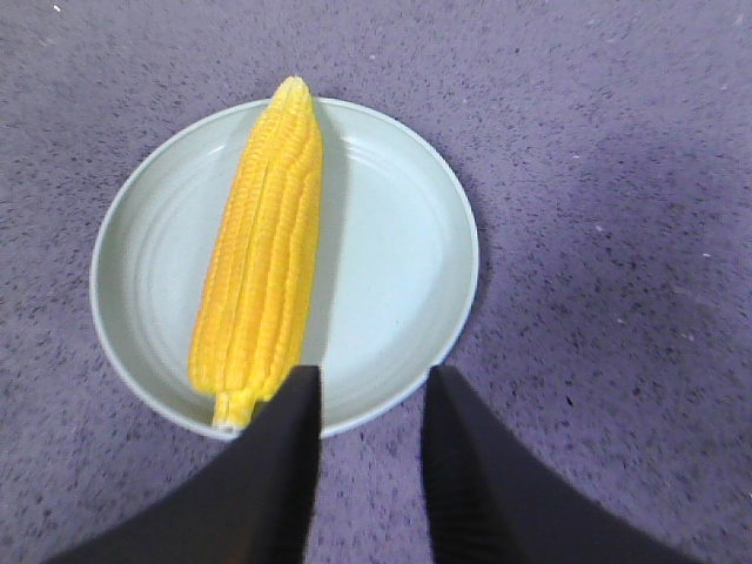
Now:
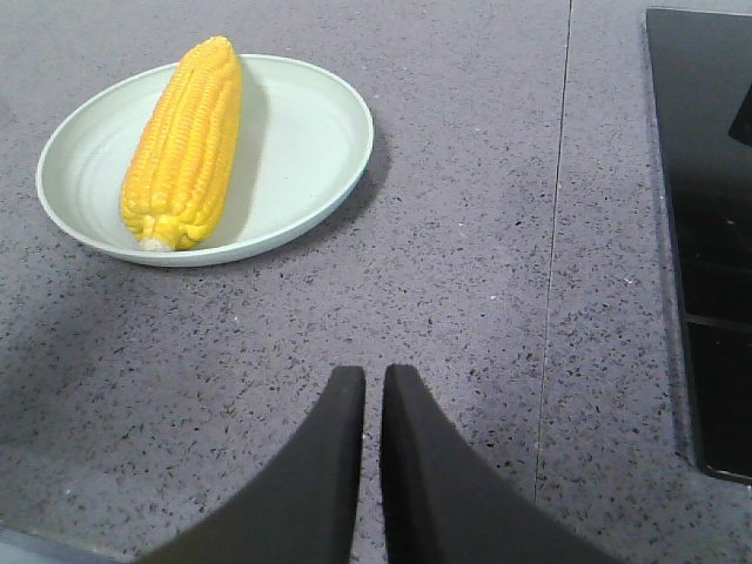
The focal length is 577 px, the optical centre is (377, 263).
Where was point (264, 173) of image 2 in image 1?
[345, 282]
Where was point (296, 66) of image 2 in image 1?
[385, 123]
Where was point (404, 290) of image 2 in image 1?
hidden
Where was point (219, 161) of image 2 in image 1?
[298, 305]
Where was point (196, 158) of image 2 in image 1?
[275, 314]
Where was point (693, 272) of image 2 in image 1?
out of view
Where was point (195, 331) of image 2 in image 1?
hidden
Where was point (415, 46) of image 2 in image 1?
[528, 67]
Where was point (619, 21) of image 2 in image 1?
out of view
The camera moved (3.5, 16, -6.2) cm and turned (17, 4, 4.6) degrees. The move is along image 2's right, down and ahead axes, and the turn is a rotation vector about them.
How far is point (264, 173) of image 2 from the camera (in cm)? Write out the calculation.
Same point in image 1: (345, 282)
Lens distortion: small
Without the rotation = (345, 282) rotated by (-17, -4, -4.6) degrees = (310, 465)
Shift in y = 465 − 173 = 292 px
Pixels from centre = 465 − 263 = 202 px
Depth = (focal length × move down − pixels from centre × move ahead) ÷ shift = (577 × 16 − 202 × (-6.2)) ÷ 292 = (9232 − (-1252.4)) ÷ 292 = 10484.4 ÷ 292 = 35.9 cm
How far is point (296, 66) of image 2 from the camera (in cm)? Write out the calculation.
Same point in image 1: (385, 123)
Lens distortion: small
Without the rotation = (385, 123) rotated by (-17, -4, -4.6) degrees = (341, 298)
Shift in y = 298 − 66 = 232 px
Pixels from centre = 298 − 263 = 35 px
Depth = (focal length × move down − pixels from centre × move ahead) ÷ shift = (577 × 16 − 35 × (-6.2)) ÷ 232 = (9232 − (-217)) ÷ 232 = 9449 ÷ 232 = 40.7 cm
